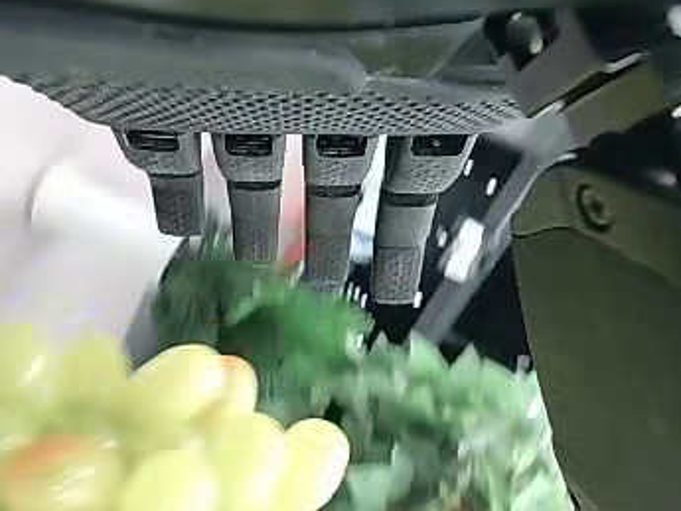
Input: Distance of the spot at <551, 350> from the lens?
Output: 8.5 cm
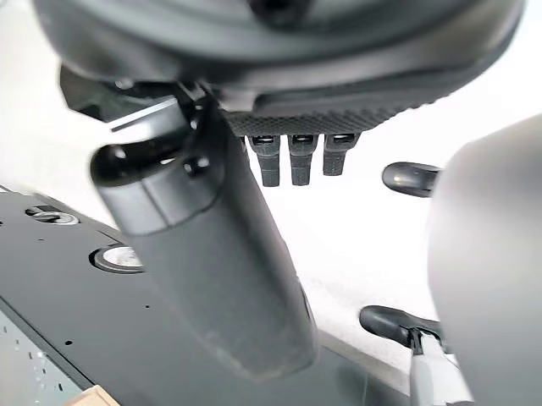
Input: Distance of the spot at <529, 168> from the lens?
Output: 16.8 cm
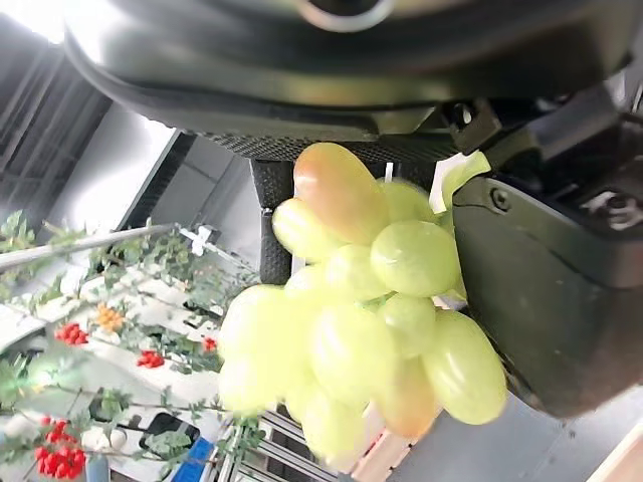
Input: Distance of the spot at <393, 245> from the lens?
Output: 7.9 cm
